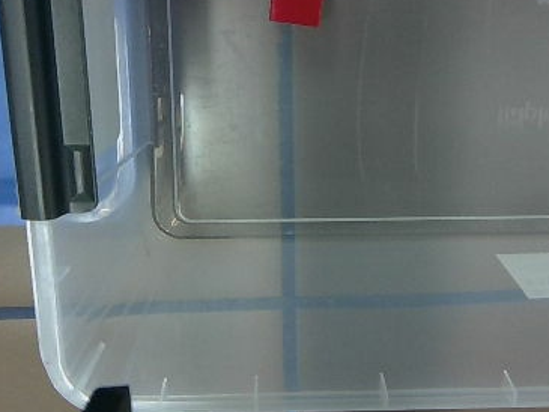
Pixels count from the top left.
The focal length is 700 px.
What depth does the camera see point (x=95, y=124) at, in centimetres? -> 31.3 centimetres or so.
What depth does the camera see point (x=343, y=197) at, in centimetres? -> 49.0 centimetres or so.
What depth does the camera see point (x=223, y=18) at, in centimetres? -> 45.0 centimetres or so.
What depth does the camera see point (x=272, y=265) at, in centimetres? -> 50.4 centimetres or so.
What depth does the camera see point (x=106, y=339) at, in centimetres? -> 37.4 centimetres or so.
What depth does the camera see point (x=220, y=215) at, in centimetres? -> 49.3 centimetres or so.
